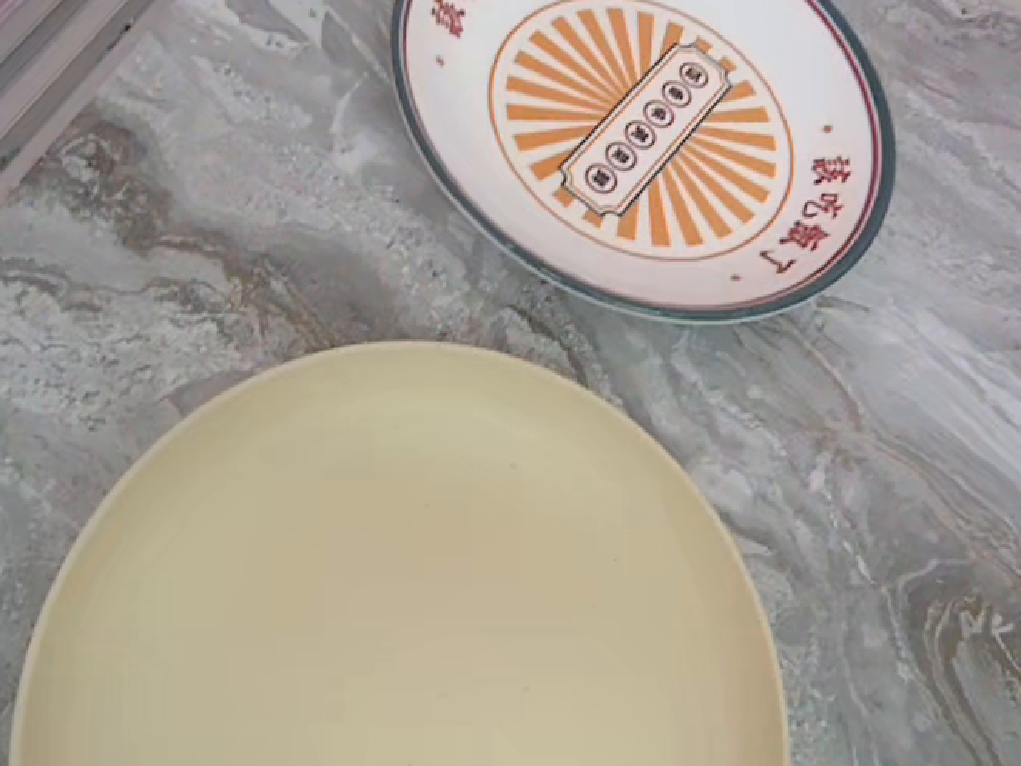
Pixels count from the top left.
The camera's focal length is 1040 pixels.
camera-to-orange sunburst distance = 416 millimeters
the orange sunburst breadth = 122 millimeters
the cream plate near [403, 749] distance from lens = 287 millimeters
